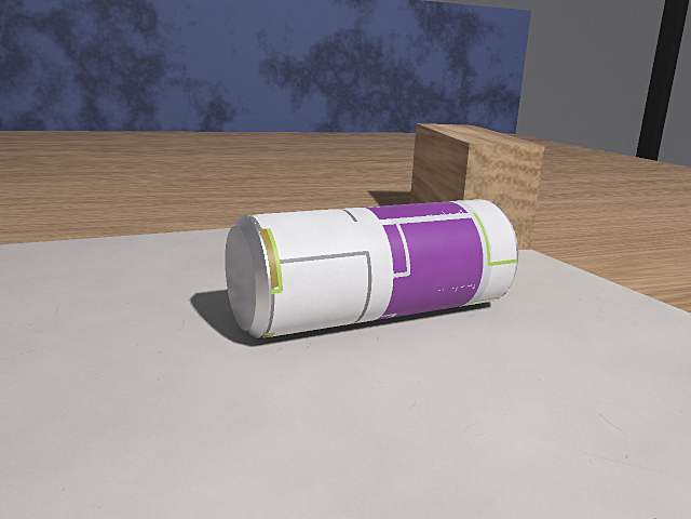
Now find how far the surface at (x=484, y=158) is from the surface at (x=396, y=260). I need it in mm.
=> 161
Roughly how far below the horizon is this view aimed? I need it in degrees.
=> 18
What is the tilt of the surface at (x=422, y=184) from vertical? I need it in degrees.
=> 0
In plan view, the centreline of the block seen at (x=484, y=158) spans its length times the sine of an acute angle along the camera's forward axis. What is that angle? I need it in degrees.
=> 82
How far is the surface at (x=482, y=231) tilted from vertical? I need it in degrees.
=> 40
